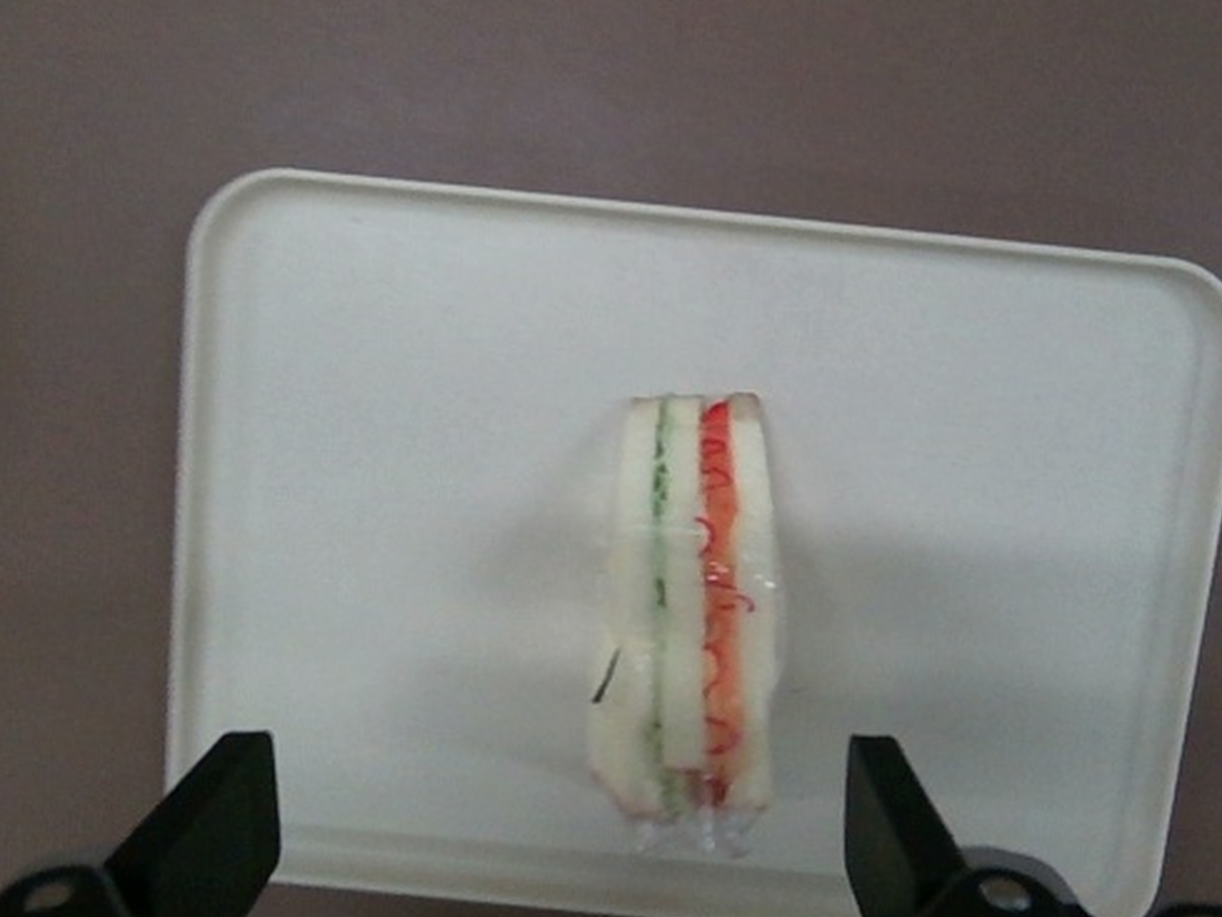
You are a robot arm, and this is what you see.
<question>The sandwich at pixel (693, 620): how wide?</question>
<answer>5.9 centimeters</answer>
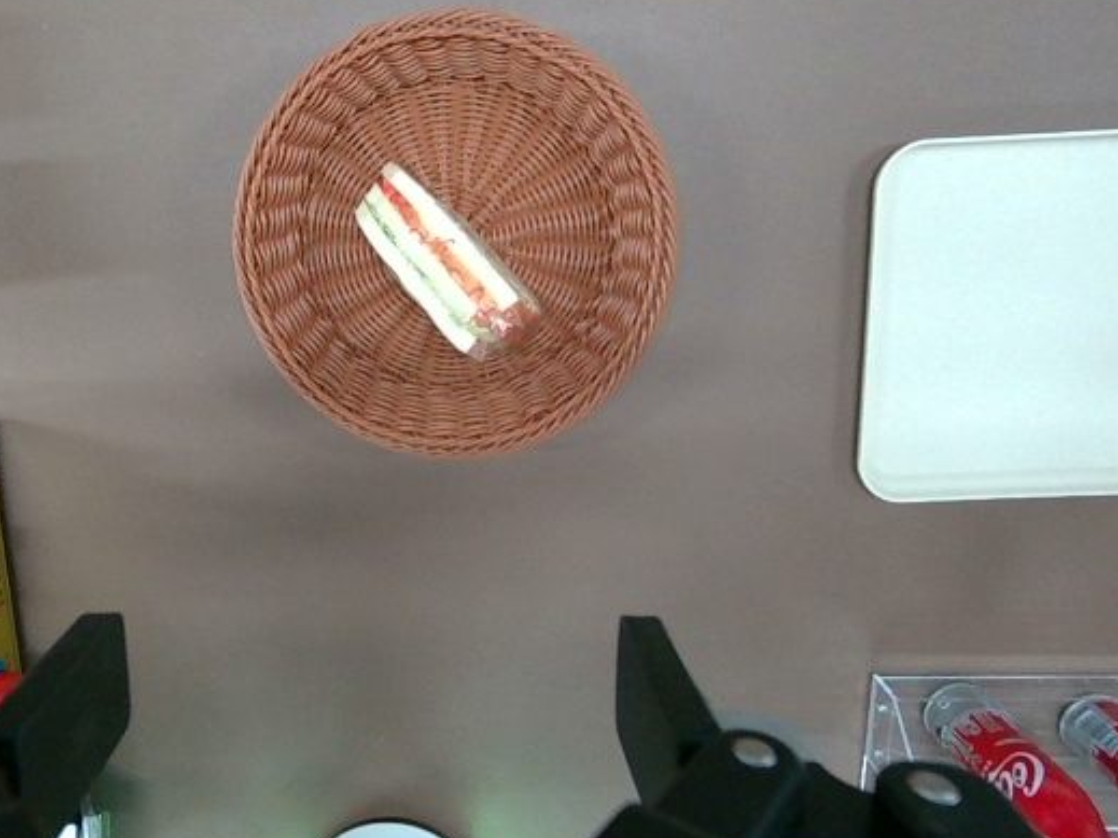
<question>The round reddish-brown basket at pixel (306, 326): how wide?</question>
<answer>29.1 centimeters</answer>
